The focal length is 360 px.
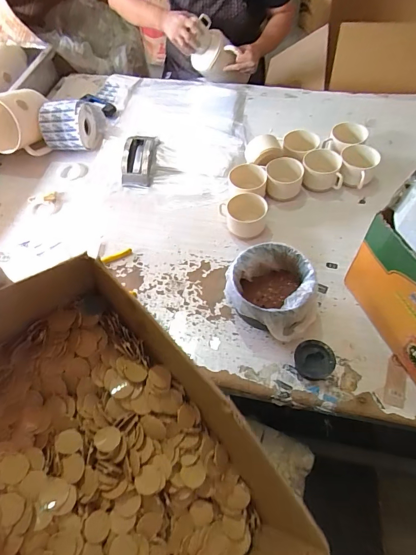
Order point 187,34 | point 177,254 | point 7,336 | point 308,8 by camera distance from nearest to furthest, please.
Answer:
point 7,336 → point 177,254 → point 187,34 → point 308,8

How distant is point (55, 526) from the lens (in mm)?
400

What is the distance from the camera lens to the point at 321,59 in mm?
1605

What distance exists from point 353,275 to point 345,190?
266mm

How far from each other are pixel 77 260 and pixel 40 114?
0.771m

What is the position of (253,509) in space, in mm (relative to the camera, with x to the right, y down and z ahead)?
(62, 317, 490)

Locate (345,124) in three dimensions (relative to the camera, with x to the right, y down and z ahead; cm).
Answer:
(34.7, -38.5, 90.7)

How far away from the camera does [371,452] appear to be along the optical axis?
1.041m

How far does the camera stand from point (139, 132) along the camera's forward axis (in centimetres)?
105.5

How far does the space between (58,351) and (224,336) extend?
1.060ft

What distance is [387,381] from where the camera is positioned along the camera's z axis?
62.9 cm

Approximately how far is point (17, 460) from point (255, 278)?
0.477 metres

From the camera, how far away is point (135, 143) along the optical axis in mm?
981

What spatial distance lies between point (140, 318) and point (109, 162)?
0.716 m

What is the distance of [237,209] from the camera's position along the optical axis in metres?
0.844

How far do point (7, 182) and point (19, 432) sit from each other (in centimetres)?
78.2

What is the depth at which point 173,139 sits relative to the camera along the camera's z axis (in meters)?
1.032

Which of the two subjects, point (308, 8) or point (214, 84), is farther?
point (308, 8)

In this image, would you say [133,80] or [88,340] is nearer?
[88,340]

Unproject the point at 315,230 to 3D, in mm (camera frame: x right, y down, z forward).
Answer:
(251, -110, 840)

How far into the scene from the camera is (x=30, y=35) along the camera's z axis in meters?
1.211

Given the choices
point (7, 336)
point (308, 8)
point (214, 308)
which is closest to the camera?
point (7, 336)

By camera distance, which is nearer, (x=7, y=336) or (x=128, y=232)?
(x=7, y=336)
